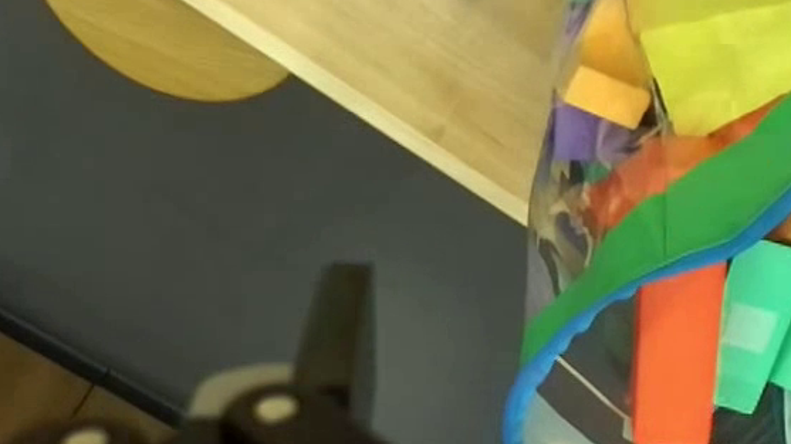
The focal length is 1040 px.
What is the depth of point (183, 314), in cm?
260.5
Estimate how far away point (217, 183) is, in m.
2.281
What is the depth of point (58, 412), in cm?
271.6
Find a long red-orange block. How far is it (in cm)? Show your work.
Position in the image: (679, 300)
Opposite edges: (635, 350), (715, 358)
Size in pixels = √((715 - 635)² + (358 - 350)²) = 80 px
Physical size ≈ 3.8 cm
Depth = focal length · physical size / size in pixels = 1040 · 3.8 / 80 = 49.4 cm
